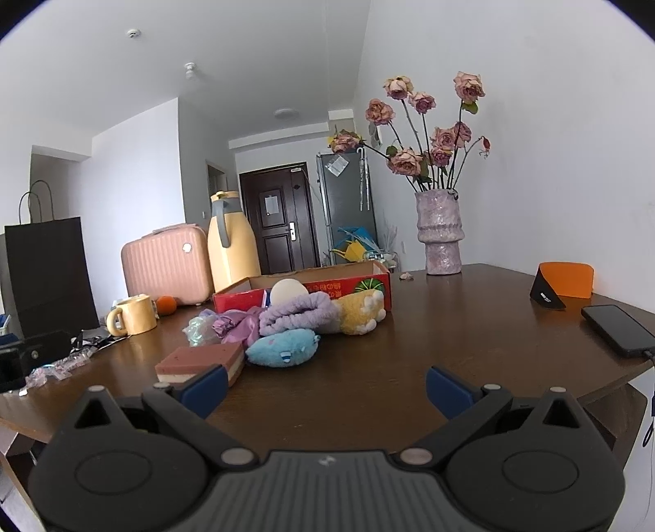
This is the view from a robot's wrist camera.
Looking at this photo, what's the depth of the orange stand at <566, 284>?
431 millimetres

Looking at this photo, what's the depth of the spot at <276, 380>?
333 millimetres

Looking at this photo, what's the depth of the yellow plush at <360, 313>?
426 millimetres

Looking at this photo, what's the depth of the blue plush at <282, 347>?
342 millimetres

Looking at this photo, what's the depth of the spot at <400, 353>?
357 millimetres

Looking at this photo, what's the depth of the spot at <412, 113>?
1391 millimetres

